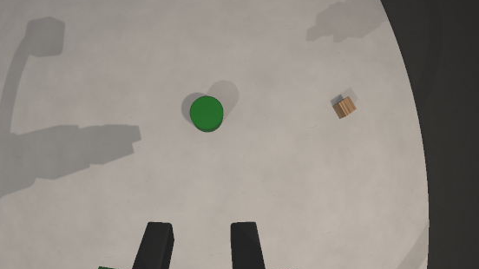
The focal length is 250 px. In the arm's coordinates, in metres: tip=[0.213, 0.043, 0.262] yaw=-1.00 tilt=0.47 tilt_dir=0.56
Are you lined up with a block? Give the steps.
Block: pixel (344, 108)
Where the gripper would land: (211, 187)
Offset right in the image ~ 0.215 m
Offset up in the image ~ 0.111 m
Image right, in the arm's axes = (cos(yaw), sin(yaw)) = (cos(-1.00), sin(-1.00)) = (0.540, -0.841)
Image up, in the arm's axes = (-sin(yaw), cos(yaw)) = (0.841, 0.540)
Move = offset right * image right + offset up * image up = 0.215 * (0.540, -0.841) + 0.111 * (0.841, 0.540) = (0.209, -0.121) m
Goal = tip + move = (0.213, 0.043) + (0.209, -0.121) = (0.422, -0.078) m
Length of the move = sqrt(0.209**2 + (-0.121)**2) = 0.241 m
Lined up (within 0.02 m)? 0.241 >= 0.02, so no
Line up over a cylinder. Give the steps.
Cylinder: pixel (206, 114)
Where the gripper would land: (211, 187)
Offset right in the image ~ -0.003 m
Offset up in the image ~ 0.106 m
Image right, in the arm's axes = (cos(yaw), sin(yaw)) = (cos(-1.00), sin(-1.00)) = (0.540, -0.841)
Image up, in the arm's axes = (-sin(yaw), cos(yaw)) = (0.841, 0.540)
Move = offset right * image right + offset up * image up = -0.003 * (0.540, -0.841) + 0.106 * (0.841, 0.540) = (0.088, 0.060) m
Goal = tip + move = (0.213, 0.043) + (0.088, 0.060) = (0.301, 0.103) m
Length of the move = sqrt(0.088**2 + 0.060**2) = 0.107 m
Lined up before the move (within 0.02 m)? 0.107 >= 0.02, so no
